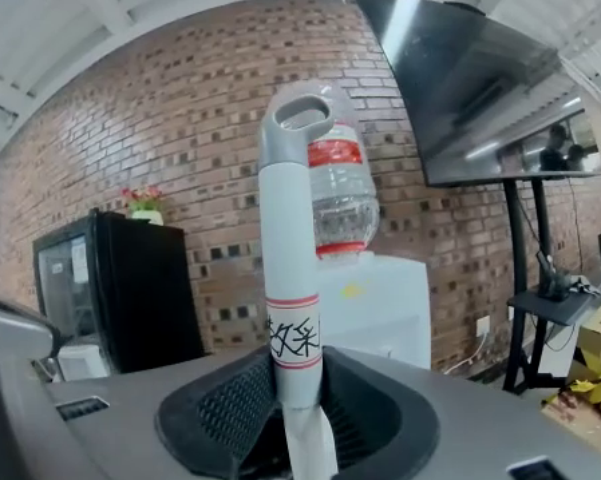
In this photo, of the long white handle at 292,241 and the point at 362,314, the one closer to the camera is the long white handle at 292,241.
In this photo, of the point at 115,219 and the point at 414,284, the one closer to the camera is the point at 414,284.
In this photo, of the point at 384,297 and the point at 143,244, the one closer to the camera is the point at 384,297.
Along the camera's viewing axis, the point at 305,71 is 80.1 cm out.
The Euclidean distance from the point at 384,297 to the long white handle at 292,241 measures 34.8 cm.
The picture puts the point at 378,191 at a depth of 79.4 cm.
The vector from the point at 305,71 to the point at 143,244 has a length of 100.5 cm.
